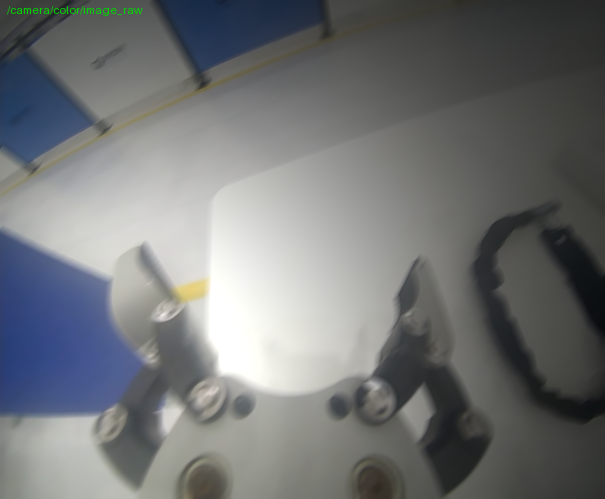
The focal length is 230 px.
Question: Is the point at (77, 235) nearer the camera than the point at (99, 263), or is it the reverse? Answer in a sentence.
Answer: The point at (99, 263) is in front.

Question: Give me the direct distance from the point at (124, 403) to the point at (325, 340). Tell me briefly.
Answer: About 24.9 centimeters.

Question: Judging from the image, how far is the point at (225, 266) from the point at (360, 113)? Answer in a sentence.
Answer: I get 164.9 centimeters.

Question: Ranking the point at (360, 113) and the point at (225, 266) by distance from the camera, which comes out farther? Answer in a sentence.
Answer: It would be the point at (360, 113).

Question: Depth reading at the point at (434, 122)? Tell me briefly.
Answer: Roughly 43.3 centimeters from the viewpoint.

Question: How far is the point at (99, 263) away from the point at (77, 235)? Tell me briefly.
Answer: roughly 54.3 centimeters

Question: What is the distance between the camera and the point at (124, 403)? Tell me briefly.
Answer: 7.1 centimeters or so.

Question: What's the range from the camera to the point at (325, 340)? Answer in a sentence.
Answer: The depth is 29.0 centimeters.

